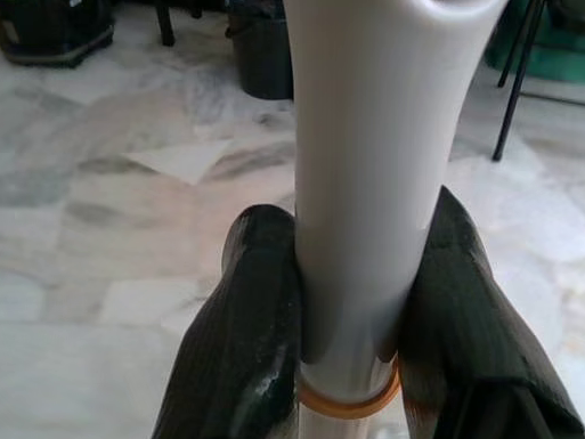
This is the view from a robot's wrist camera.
The distance between the lens and the broom handle at (366,161) is 2.3 in.
In camera coordinates, the spot at (88,372) has a depth of 32.6 in.
Measured point to point, the broom handle at (366,161) and the spot at (88,372) are 35.3 in apart.
Measured in 3D, the distance from the spot at (107,299) to the spot at (237,161) is 18.2 in.
In the real scene, the spot at (49,388) and the spot at (96,424) are separated by 4.3 in, point to point.
The depth of the spot at (96,424) is 31.2 in.
The estimated depth of the spot at (419,268) from the camera is 3.0 in.
Measured point to point, the spot at (419,268) and the spot at (240,144) are 46.5 in apart.
